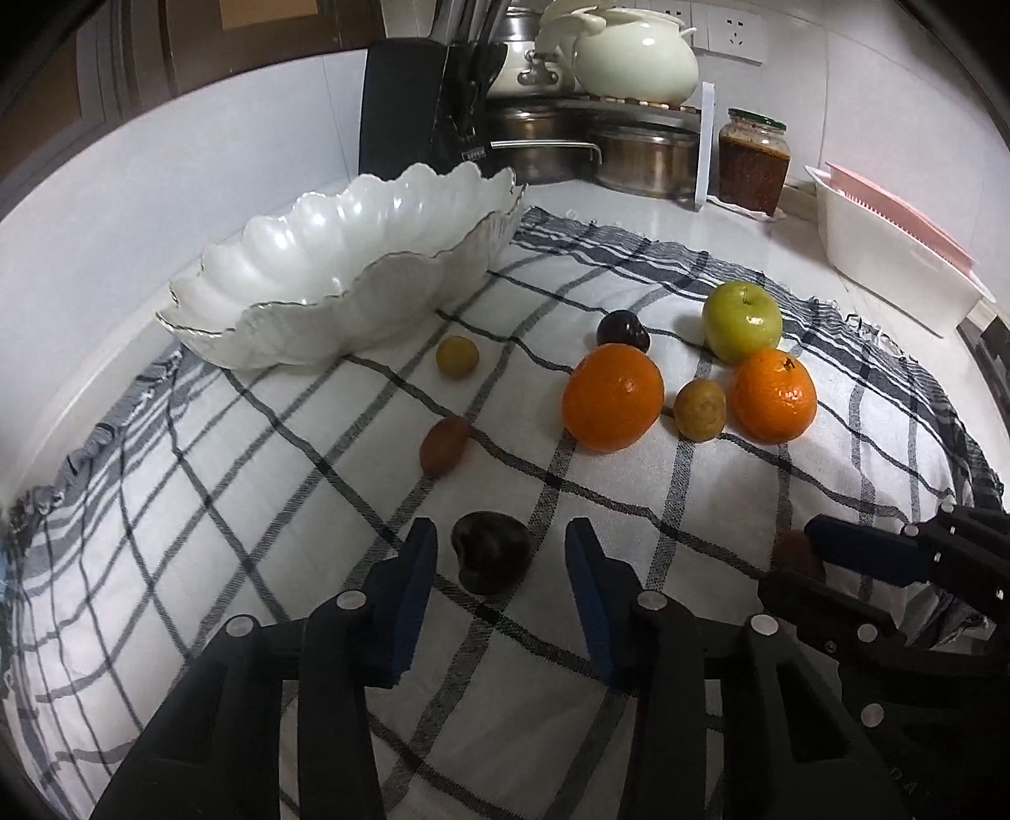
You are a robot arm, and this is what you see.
Q: Which way along the image's horizontal axis does the black-and-white checked cloth located at 266,568 need to go to meet the dark plum located at 491,552? Reply with left or right.
A: right
Q: Does the dark plum located at 491,552 have a width smaller than 50 millimetres? Reply YES or NO.
A: YES
